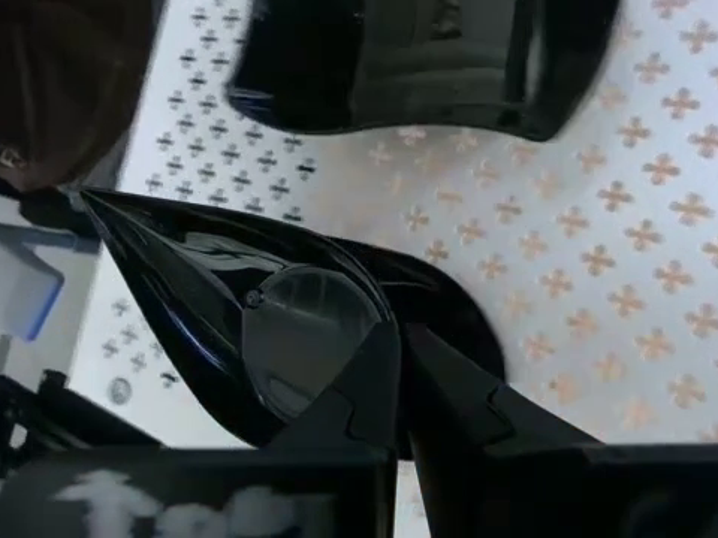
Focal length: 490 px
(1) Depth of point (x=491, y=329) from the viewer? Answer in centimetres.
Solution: 12.5 cm
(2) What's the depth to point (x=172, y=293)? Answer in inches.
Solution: 4.7 in
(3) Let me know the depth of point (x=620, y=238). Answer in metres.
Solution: 0.114 m
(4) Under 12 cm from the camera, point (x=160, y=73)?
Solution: no
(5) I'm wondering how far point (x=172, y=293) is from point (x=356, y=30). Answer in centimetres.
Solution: 8.3 cm
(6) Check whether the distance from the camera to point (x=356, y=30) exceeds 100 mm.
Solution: yes
